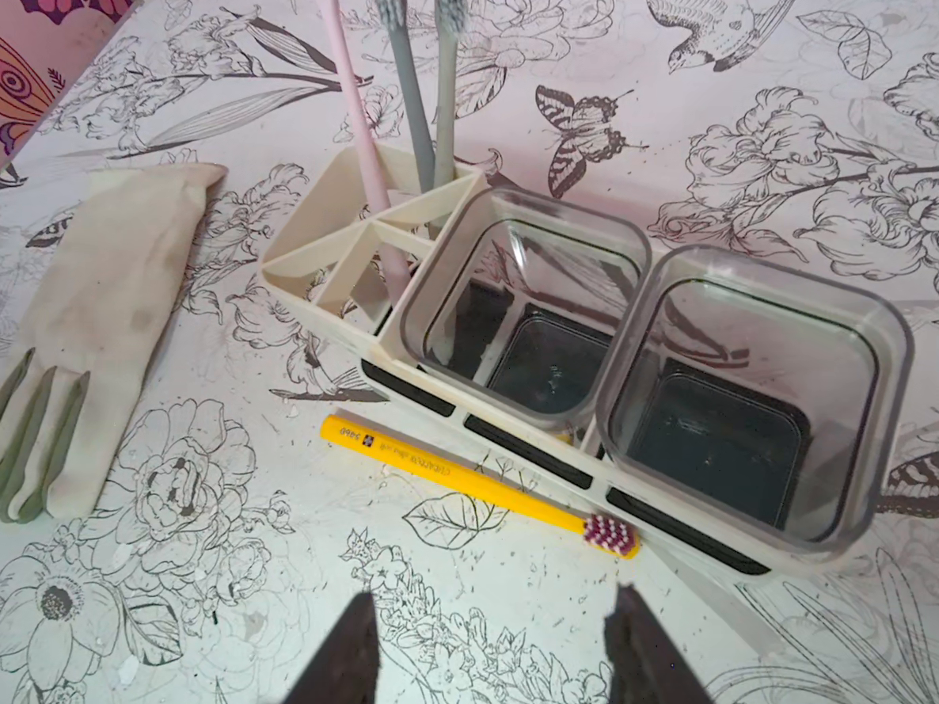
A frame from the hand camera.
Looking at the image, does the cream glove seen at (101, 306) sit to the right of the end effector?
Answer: No.
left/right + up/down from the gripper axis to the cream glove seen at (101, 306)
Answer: 27.2 centimeters left, then 7.0 centimeters down.
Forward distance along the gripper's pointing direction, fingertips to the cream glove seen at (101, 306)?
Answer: 26.8 centimeters.
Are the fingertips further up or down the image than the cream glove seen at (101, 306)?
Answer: Down.
